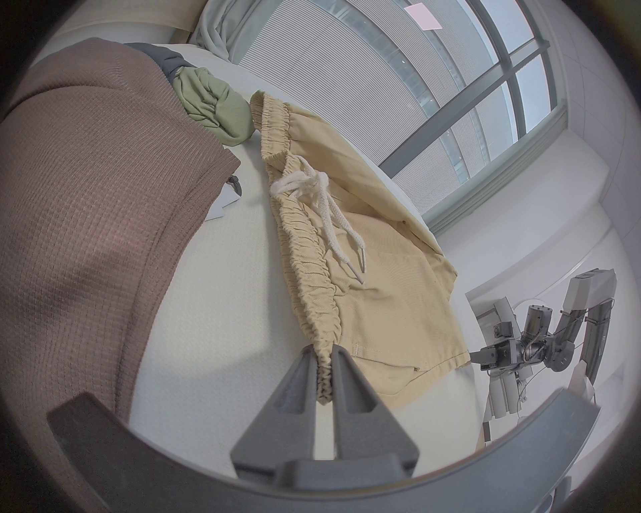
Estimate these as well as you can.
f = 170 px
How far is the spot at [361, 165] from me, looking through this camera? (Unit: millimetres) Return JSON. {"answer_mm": 167}
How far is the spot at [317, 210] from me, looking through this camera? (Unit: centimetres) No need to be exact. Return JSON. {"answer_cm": 13}
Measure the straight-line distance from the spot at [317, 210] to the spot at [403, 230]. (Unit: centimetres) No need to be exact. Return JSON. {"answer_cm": 16}
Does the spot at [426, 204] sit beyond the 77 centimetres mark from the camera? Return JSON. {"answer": true}
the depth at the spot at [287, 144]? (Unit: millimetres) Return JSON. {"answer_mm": 145}
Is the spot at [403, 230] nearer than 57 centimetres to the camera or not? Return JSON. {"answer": true}
